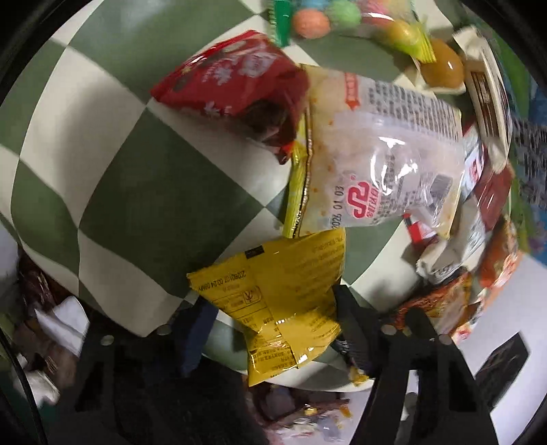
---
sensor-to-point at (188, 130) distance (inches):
3
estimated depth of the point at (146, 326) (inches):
4
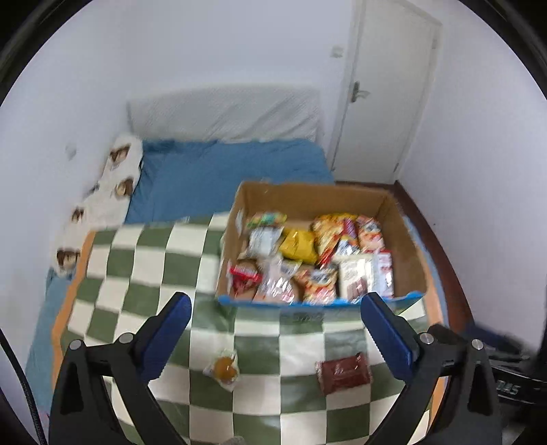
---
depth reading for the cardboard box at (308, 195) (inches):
17
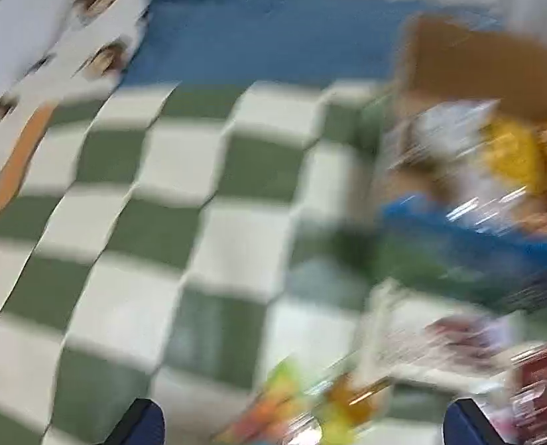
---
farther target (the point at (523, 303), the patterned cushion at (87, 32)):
patterned cushion at (87, 32)
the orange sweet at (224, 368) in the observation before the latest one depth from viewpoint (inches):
11
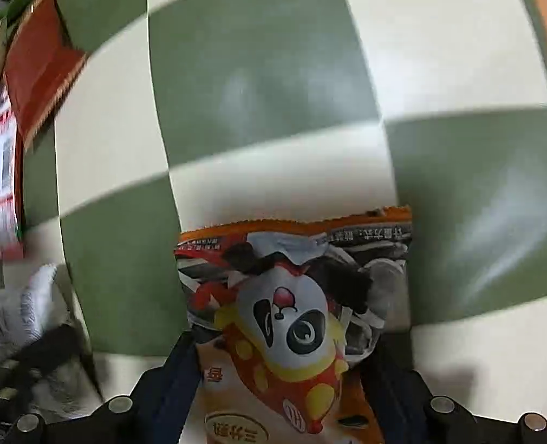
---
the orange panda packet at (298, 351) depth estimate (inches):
4
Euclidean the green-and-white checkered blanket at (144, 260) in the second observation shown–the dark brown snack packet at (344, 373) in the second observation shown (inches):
17
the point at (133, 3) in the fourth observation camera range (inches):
5
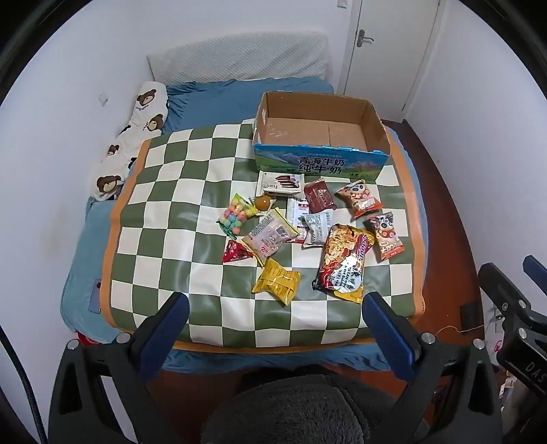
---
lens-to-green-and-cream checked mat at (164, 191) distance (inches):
16
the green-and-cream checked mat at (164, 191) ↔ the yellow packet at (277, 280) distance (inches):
12
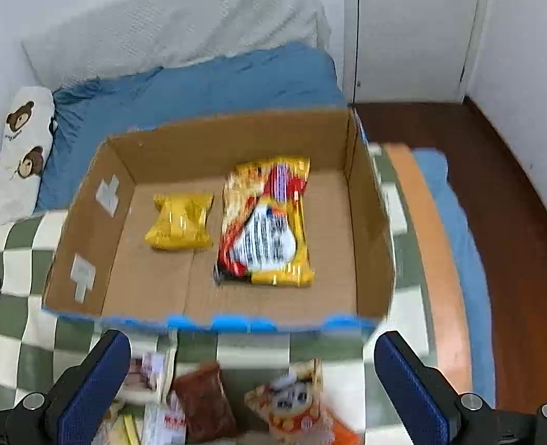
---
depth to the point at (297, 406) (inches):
10
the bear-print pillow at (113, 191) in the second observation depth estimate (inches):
36
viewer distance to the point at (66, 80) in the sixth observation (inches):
54
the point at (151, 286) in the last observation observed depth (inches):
15
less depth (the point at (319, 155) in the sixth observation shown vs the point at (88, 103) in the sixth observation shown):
point at (319, 155) in the sixth observation shown
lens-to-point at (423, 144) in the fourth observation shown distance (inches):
4
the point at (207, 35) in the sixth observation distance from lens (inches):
53
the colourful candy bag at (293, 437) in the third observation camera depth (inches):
10
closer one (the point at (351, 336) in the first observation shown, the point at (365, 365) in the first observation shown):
point at (365, 365) in the first observation shown
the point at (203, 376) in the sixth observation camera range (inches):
12
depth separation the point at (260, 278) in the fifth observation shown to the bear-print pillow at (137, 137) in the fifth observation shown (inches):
23
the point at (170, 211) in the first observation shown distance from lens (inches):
3
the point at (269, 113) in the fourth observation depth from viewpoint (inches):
5
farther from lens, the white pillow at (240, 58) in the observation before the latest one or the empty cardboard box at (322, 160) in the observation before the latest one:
white pillow
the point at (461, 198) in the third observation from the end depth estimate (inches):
4
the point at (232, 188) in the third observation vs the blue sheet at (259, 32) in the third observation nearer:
point at (232, 188) in the third observation
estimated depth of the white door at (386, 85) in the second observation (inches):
50
